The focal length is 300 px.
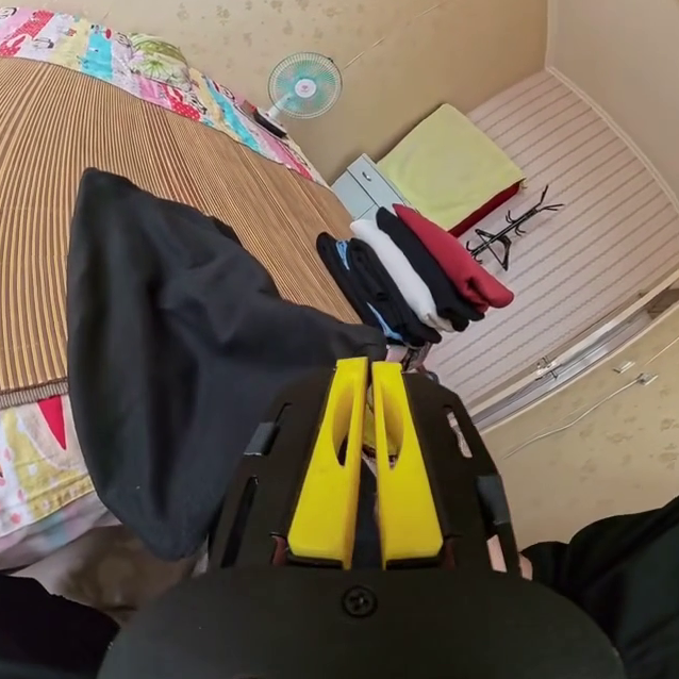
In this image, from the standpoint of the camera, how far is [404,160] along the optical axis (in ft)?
8.164

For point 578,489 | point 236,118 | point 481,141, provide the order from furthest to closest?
1. point 481,141
2. point 236,118
3. point 578,489

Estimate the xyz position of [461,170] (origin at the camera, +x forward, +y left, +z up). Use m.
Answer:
(2.265, -1.011, 1.492)

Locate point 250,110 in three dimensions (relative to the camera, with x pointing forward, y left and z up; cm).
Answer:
(154.3, 58.3, 142.1)

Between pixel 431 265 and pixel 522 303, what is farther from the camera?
pixel 522 303

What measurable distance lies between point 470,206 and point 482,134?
0.732 m

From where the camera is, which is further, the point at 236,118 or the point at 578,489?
the point at 236,118

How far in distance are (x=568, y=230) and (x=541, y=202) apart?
0.366 metres

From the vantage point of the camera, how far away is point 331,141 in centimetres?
225.4

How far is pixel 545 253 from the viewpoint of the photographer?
7.508 ft

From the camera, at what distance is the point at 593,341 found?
1.466 metres

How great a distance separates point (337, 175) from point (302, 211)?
6.357 ft

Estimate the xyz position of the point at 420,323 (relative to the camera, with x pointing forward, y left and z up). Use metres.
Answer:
(0.806, -0.222, 0.047)

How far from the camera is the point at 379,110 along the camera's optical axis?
2.137 metres

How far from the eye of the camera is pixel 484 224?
8.216 ft

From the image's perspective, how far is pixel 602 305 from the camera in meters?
2.045

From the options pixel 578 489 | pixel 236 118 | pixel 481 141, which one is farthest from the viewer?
pixel 481 141

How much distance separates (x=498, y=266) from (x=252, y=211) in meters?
2.420

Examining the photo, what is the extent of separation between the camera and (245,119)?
1310mm

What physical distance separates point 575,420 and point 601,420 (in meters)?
0.165

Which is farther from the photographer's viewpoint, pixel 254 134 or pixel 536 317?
pixel 536 317

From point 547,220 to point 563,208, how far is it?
8.77 inches

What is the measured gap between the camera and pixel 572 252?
7.115 ft
